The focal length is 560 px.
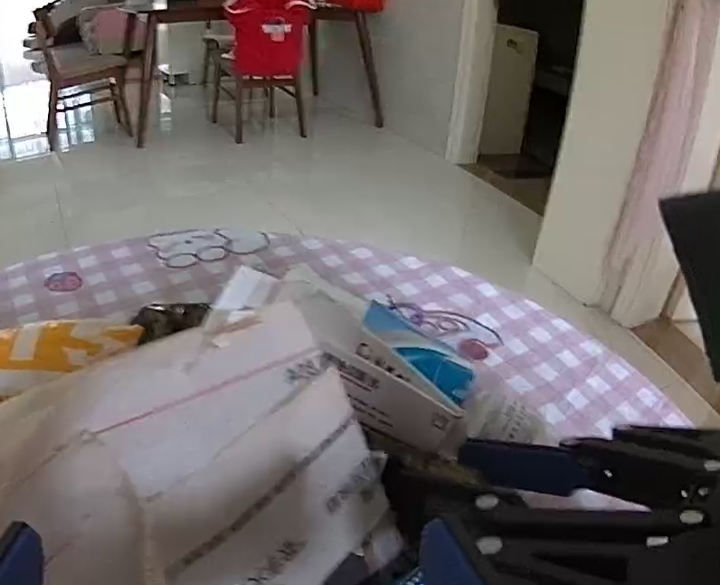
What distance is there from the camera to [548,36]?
268.3 centimetres

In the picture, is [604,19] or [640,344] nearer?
[604,19]

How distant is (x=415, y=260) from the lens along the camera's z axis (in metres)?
0.372

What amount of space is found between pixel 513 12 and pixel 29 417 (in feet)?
9.725

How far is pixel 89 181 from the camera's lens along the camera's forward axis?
85.84 inches

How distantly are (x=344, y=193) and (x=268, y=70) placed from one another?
822mm

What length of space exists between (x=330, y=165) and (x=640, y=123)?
1449mm

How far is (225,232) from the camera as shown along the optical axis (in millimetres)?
376

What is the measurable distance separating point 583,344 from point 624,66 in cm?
149.6

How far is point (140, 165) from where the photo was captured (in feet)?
7.714

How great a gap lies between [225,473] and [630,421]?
0.226 m

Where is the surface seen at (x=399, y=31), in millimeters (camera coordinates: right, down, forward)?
(281, -1440, 2846)

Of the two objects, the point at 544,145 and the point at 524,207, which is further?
the point at 544,145

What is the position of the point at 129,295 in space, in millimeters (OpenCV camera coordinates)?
(-131, 0, 301)

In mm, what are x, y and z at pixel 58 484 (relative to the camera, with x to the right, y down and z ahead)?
(-68, 43, 108)

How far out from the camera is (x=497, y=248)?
2.045 m

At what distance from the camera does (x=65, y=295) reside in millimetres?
294

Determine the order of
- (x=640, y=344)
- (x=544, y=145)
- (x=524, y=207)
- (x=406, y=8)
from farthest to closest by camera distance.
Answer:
(x=544, y=145), (x=406, y=8), (x=524, y=207), (x=640, y=344)

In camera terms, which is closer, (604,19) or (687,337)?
(604,19)

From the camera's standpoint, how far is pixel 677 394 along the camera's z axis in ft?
4.825

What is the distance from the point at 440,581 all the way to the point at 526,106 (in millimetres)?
3194

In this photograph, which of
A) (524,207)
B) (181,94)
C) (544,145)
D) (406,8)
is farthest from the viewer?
(181,94)

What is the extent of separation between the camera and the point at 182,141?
2.680 meters
